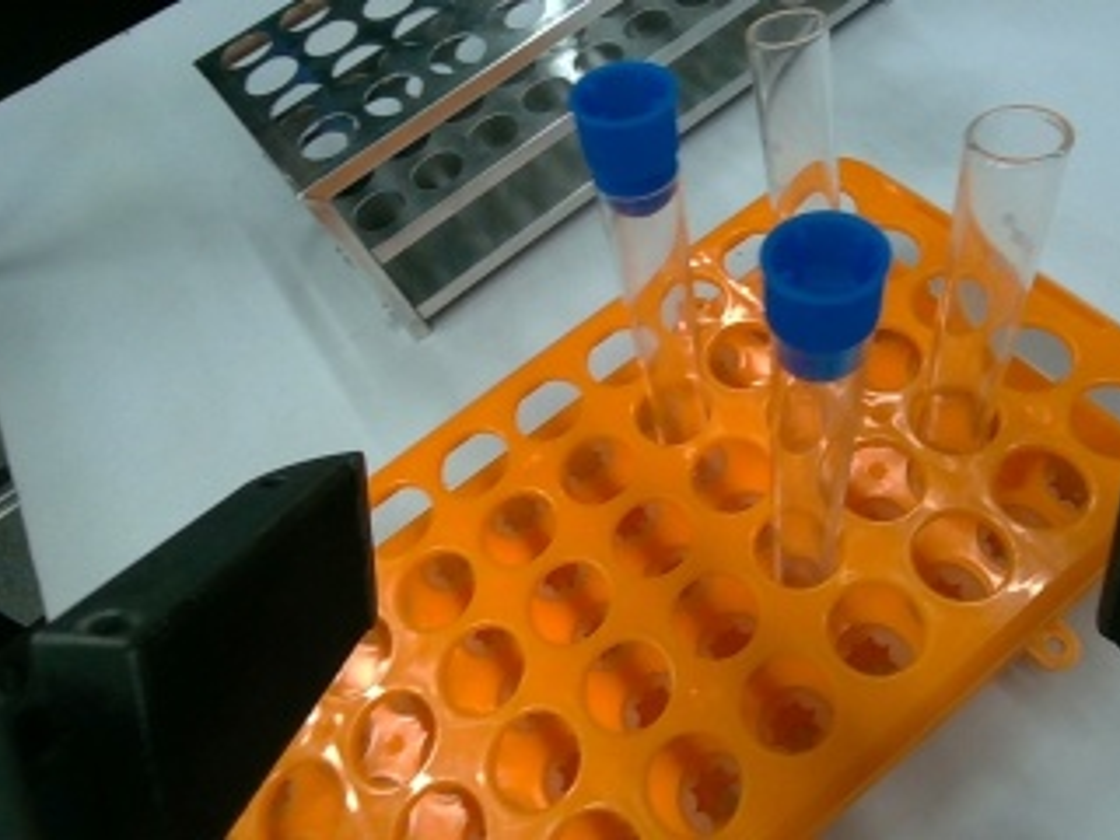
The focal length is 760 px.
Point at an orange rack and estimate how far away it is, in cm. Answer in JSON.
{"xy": [593, 691], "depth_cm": 15.3}
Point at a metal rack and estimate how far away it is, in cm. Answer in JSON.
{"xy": [393, 96], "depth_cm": 23.1}
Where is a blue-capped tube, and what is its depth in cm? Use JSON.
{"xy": [824, 253], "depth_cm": 9.5}
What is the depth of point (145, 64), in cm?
42.6
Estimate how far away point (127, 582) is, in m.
0.063
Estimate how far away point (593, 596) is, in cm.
16.5
